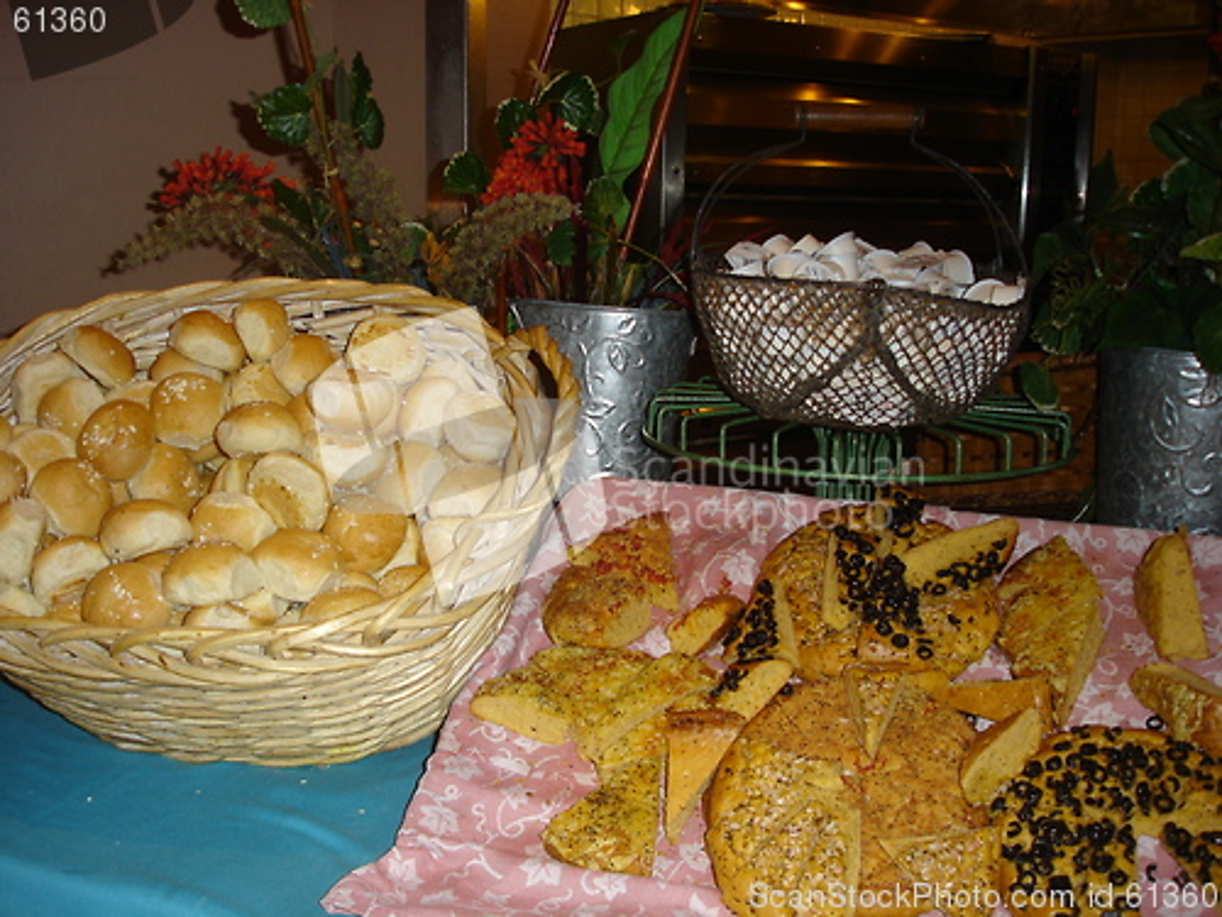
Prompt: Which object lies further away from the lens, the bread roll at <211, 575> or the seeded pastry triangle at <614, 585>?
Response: The farther one is the seeded pastry triangle.

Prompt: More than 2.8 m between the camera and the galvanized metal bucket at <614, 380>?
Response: No.

